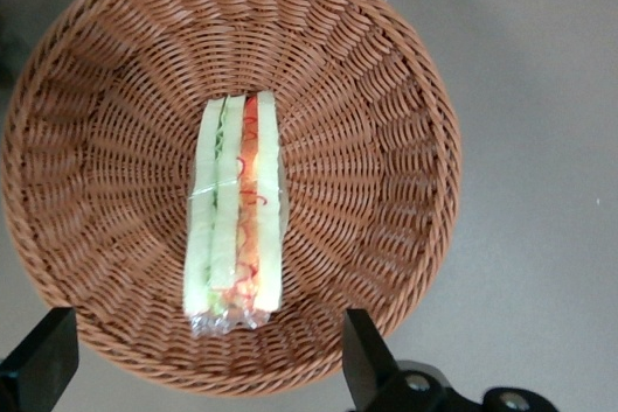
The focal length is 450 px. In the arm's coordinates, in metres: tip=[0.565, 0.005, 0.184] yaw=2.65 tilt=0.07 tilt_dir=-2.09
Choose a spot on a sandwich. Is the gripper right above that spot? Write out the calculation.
Sandwich: pixel (235, 223)
Where the gripper would land: (222, 260)
Error right in the image ≈ 0.006 m
Error up in the image ≈ 0.014 m
Image right, in the arm's axes = (cos(yaw), sin(yaw)) = (cos(2.65), sin(2.65)) = (-0.882, 0.472)
Image up, in the arm's axes = (-sin(yaw), cos(yaw)) = (-0.472, -0.882)
Move = error right × image right + error up × image up = 0.006 × (-0.882, 0.472) + 0.014 × (-0.472, -0.882) = (-0.012, -0.010) m
Goal = tip + move = (0.565, 0.005) + (-0.012, -0.010) = (0.553, -0.005) m
Distance to move = √((-0.012)² + (-0.010)²) = 0.016 m
Lined up (within 0.02 m)? 0.016 < 0.02, so yes
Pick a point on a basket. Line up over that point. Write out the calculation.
Basket: pixel (80, 117)
Where the gripper would land: (222, 260)
Error right in the image ≈ -0.103 m
Error up in the image ≈ 0.074 m
Image right, in the arm's axes = (cos(yaw), sin(yaw)) = (cos(2.65), sin(2.65)) = (-0.882, 0.472)
Image up, in the arm's axes = (-sin(yaw), cos(yaw)) = (-0.472, -0.882)
Move = error right × image right + error up × image up = -0.103 × (-0.882, 0.472) + 0.074 × (-0.472, -0.882) = (0.056, -0.114) m
Goal = tip + move = (0.565, 0.005) + (0.056, -0.114) = (0.621, -0.109) m
Distance to move = √(0.056² + (-0.114)²) = 0.127 m
Lined up before the move (within 0.02 m)? 0.127 ≥ 0.02, so no
